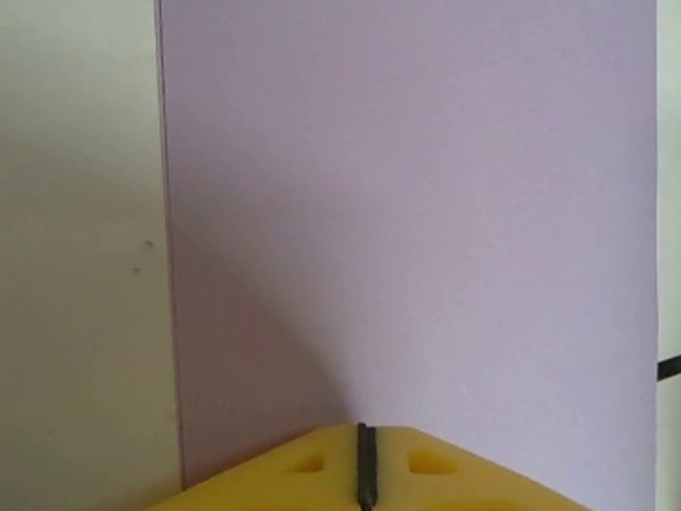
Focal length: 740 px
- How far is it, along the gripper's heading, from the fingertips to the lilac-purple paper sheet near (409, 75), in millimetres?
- Approx. 20 millimetres.
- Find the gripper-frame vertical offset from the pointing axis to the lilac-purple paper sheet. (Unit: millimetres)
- The lilac-purple paper sheet is 45 millimetres up.
